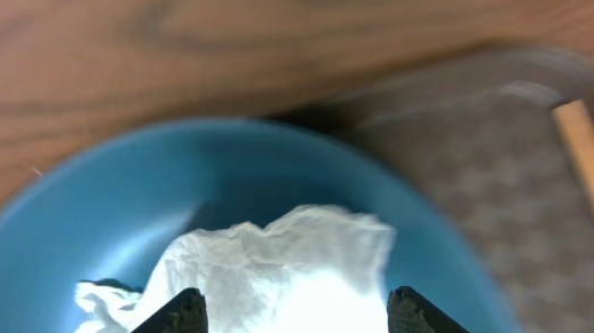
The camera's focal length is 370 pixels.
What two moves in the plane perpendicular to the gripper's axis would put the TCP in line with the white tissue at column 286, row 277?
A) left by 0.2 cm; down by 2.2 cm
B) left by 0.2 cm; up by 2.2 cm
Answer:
A) left by 0.2 cm; down by 2.2 cm
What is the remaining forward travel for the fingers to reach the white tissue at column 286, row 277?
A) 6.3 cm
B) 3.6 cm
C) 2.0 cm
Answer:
B) 3.6 cm
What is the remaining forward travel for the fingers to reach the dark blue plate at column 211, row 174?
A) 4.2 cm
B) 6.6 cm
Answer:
B) 6.6 cm
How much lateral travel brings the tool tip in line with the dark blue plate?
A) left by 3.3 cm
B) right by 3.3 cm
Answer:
A) left by 3.3 cm
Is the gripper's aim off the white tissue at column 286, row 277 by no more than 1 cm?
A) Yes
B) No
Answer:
B) No
